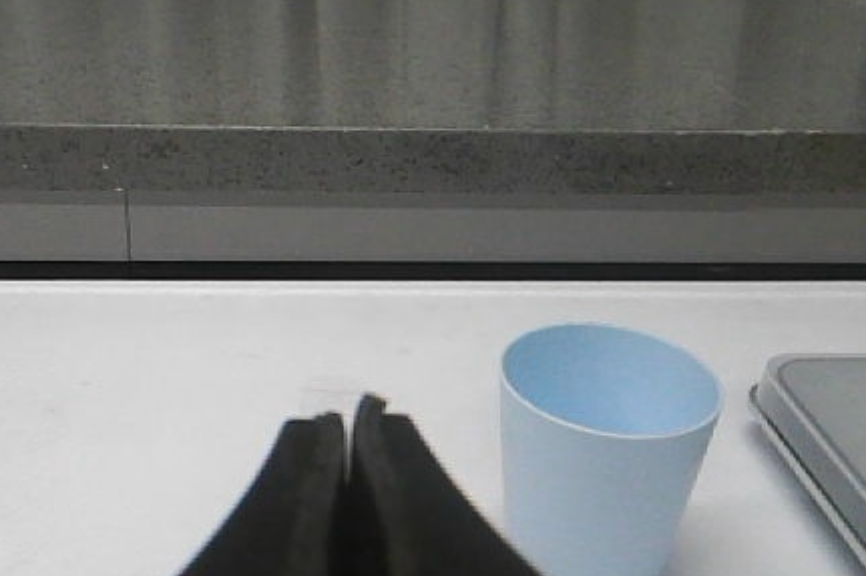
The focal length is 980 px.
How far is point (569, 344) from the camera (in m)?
0.384
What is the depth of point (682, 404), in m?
0.364
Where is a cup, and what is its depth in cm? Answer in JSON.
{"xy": [609, 408], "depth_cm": 38.9}
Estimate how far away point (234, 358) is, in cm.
51.0
